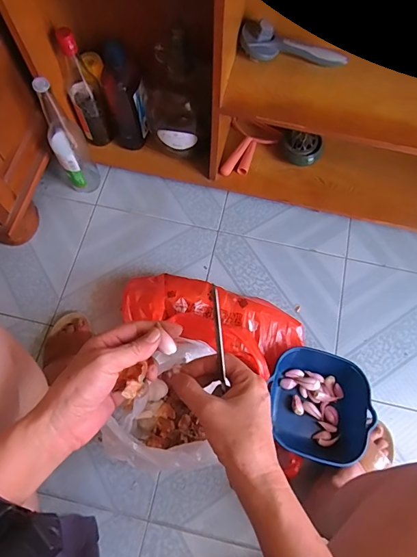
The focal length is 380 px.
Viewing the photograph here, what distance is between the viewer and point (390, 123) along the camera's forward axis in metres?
0.66

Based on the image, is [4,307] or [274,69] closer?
[274,69]

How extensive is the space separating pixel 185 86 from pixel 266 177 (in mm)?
265

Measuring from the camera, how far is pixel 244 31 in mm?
685

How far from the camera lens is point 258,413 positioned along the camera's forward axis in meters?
0.32

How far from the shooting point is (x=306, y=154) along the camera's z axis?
2.845ft

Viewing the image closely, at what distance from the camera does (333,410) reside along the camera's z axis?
0.74 m

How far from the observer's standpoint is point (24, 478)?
0.969 feet

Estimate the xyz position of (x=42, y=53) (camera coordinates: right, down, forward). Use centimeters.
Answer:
(-29.6, -40.0, 67.9)

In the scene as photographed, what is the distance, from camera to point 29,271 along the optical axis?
2.773ft

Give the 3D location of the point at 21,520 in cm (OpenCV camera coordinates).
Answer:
(-13.5, 17.5, 27.6)

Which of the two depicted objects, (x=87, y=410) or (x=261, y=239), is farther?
(x=261, y=239)

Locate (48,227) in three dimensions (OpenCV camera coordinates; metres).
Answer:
(-0.369, -0.117, 0.881)

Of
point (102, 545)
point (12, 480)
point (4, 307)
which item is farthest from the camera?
point (4, 307)

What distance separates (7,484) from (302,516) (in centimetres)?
22.0

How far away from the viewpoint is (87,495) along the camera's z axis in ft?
2.29

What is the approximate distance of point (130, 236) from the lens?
0.88 meters

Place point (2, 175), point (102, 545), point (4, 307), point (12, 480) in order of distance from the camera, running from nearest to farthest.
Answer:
point (12, 480), point (102, 545), point (2, 175), point (4, 307)

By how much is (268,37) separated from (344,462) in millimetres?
759

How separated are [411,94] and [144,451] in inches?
29.69

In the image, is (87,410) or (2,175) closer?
(87,410)

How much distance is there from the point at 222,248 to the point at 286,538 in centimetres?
65.8

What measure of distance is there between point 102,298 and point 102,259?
9.1cm
